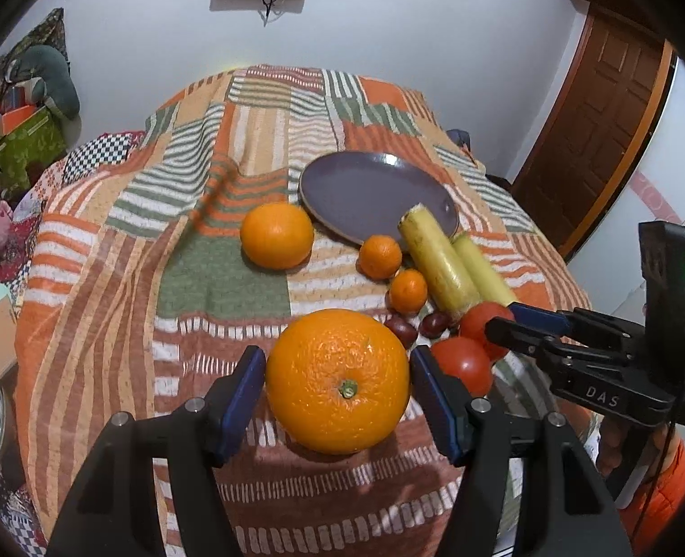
The spot at 496,178 is how far from the camera? Answer in cm.

195.6

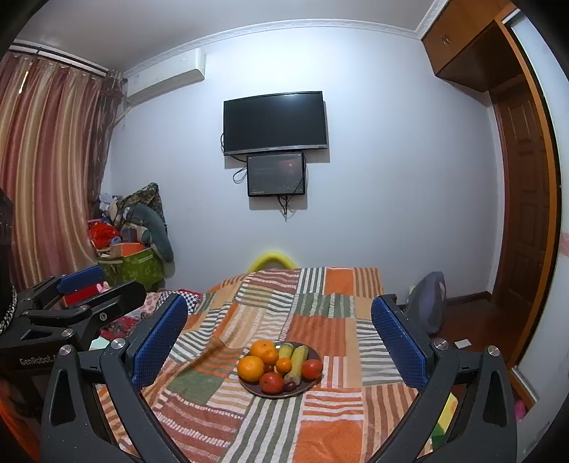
The spot at 347,234 is how far from the camera? Answer in cm.

150.9

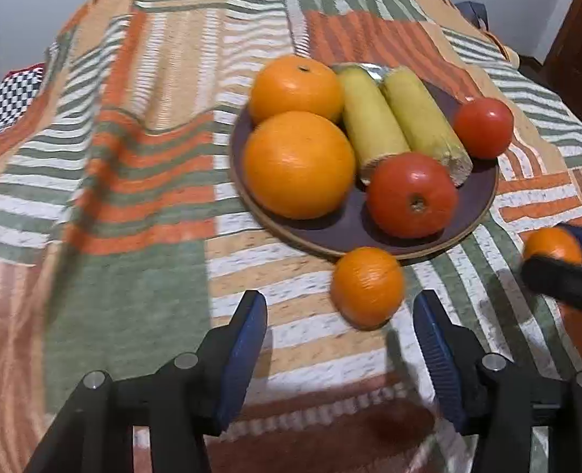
The spot at 158,451 is how far from the camera? Answer in cm.

5.3

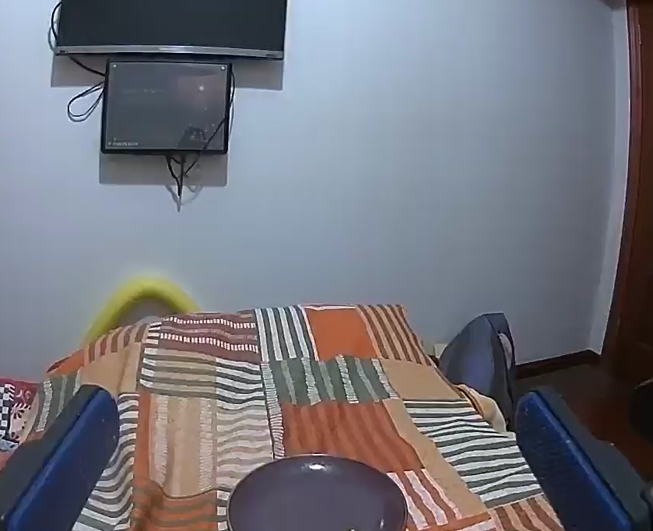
The spot at 229,188 is how far from the camera? Answer in cm.

150.8

